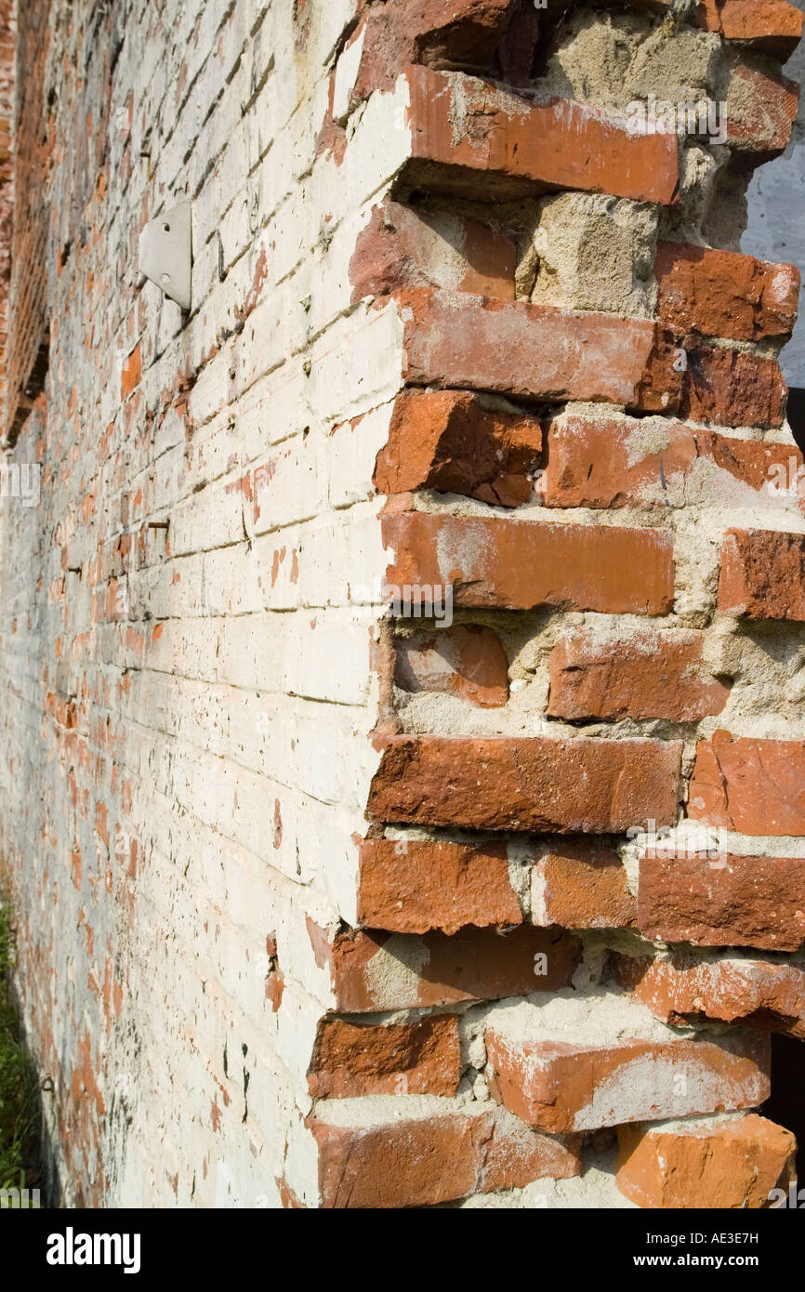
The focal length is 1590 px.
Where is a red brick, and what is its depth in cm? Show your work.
Position in the image: (525, 784)
Edges: (373, 781), (678, 784)
Apparent size = √((678 - 373)² + (784 - 781)²) = 305 px
Real size ≈ 24.0 cm
Distance = focal length × real size / apparent size = 1590 × 24.0 / 305 = 125.1 cm
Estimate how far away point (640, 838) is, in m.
1.299
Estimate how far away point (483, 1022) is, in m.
1.329
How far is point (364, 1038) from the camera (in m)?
1.298
